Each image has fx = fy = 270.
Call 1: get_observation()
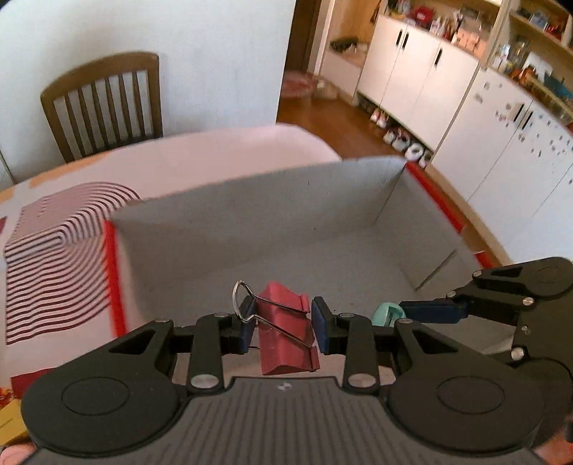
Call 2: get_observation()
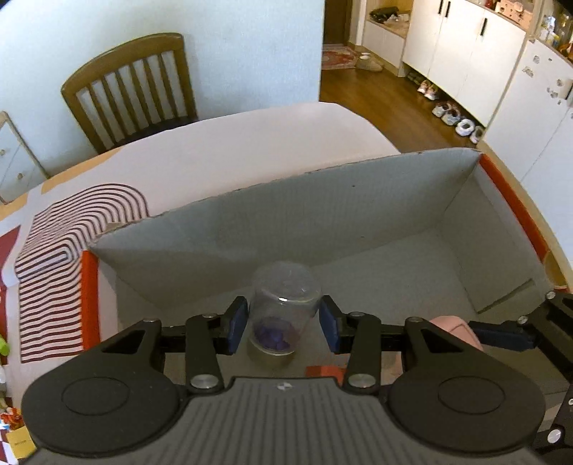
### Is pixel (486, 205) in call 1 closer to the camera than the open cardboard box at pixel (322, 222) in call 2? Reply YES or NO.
NO

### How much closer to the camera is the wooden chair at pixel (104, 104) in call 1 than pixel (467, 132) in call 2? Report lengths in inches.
28.8

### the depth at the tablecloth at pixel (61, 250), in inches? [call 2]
9.0

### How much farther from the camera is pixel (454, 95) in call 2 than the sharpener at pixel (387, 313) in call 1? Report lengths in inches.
50.5

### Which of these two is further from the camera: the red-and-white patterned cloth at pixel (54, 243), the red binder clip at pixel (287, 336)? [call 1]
red-and-white patterned cloth

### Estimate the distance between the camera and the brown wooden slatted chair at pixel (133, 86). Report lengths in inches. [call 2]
29.2

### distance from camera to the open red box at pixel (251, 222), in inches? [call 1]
9.2

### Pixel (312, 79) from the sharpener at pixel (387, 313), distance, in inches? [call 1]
112.7

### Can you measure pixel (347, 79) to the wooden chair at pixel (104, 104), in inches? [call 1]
87.7

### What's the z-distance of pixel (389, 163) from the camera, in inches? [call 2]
6.0

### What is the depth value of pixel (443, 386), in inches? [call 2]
2.0

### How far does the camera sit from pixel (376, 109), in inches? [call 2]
65.4

